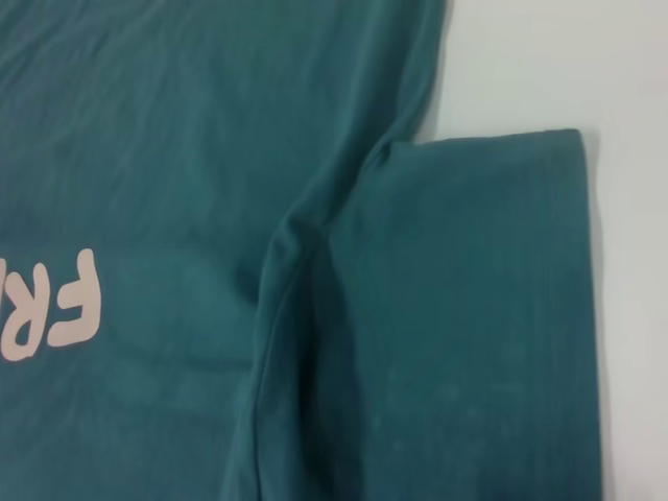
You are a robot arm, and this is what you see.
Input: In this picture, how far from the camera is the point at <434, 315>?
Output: Roughly 23.4 cm.
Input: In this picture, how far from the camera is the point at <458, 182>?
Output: Roughly 24.7 cm.
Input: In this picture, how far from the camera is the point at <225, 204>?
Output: Roughly 30.1 cm.
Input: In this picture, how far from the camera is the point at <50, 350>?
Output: Roughly 32.0 cm.
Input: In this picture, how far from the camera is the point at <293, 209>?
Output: Roughly 26.5 cm.
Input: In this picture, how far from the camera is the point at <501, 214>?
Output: Roughly 23.6 cm.
